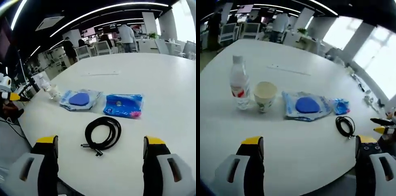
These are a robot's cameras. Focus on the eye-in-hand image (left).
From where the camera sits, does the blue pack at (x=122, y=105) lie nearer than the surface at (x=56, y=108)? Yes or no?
yes
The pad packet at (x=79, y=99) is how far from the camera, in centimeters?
Estimated at 38.7 centimeters.
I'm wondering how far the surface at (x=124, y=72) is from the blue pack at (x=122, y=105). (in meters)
About 0.298 meters, straight-line.
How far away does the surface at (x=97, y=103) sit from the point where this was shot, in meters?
The surface at (x=97, y=103) sits about 0.354 meters away.
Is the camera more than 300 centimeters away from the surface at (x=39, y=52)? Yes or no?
yes
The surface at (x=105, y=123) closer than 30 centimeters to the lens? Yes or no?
yes
